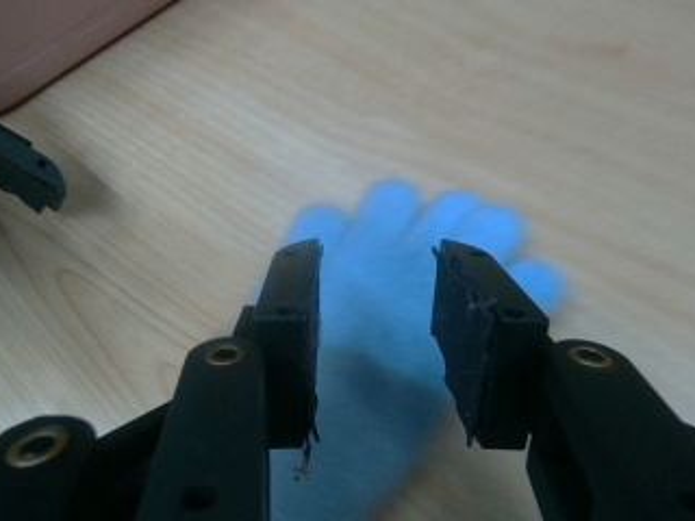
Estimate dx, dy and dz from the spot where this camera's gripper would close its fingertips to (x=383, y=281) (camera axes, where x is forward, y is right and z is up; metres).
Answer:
(0.041, 0.007, 0.000)

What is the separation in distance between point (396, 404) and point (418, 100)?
5.08 inches

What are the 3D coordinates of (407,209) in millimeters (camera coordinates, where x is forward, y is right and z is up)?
(172, 21, 18)

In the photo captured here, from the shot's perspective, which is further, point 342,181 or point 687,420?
point 342,181

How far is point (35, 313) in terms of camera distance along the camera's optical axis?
0.534ft

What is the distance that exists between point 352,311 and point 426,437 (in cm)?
4.3

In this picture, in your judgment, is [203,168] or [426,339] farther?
[203,168]

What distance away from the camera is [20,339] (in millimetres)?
158

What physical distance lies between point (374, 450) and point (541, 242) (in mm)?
90

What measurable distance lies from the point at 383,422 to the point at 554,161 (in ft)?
0.387

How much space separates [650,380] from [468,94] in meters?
0.129

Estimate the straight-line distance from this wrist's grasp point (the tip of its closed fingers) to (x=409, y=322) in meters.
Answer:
0.040

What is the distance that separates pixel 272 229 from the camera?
0.574 feet

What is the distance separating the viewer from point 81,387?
14.9 cm

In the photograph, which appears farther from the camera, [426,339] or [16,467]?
[426,339]

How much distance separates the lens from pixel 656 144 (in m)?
0.184

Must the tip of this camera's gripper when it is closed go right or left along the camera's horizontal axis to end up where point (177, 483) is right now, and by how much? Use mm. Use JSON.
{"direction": "left", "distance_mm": 22}

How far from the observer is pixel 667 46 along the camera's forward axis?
0.692 feet

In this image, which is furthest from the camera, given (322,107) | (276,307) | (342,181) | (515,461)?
(322,107)

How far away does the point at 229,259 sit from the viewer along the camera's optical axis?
16.9 cm

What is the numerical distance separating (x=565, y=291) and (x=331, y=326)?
7.7 cm

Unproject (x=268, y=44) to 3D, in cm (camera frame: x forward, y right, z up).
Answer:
(22.8, -3.9, 10.5)

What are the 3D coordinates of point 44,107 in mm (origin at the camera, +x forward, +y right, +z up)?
(216, -143, 72)

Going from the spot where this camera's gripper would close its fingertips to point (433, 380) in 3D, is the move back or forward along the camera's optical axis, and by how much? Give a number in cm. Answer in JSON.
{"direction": "forward", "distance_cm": 2.9}

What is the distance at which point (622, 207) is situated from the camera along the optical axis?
0.560ft

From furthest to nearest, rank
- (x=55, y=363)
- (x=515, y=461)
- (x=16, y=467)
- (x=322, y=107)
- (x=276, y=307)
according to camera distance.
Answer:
(x=322, y=107), (x=55, y=363), (x=515, y=461), (x=276, y=307), (x=16, y=467)

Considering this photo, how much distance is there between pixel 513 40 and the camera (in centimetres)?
21.9
